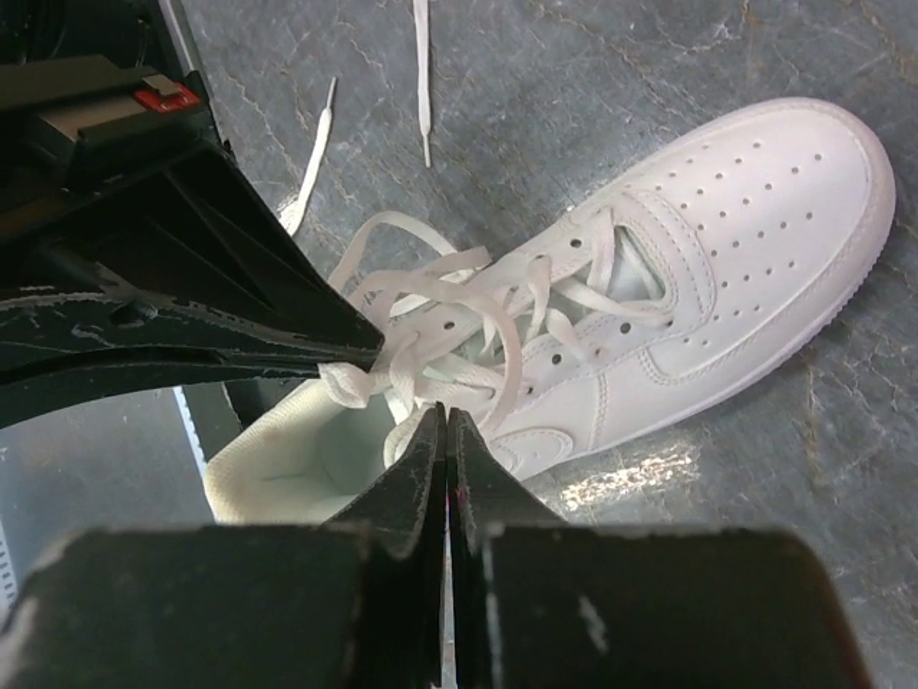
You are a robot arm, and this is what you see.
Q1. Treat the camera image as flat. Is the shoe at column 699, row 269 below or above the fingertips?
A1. The shoe at column 699, row 269 appears above the fingertips in the camera image.

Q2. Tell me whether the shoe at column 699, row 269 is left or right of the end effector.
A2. That's right.

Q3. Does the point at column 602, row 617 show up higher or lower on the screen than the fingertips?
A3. The point at column 602, row 617 is lower in the picture.

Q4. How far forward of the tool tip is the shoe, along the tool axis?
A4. I'd say 2.2in.

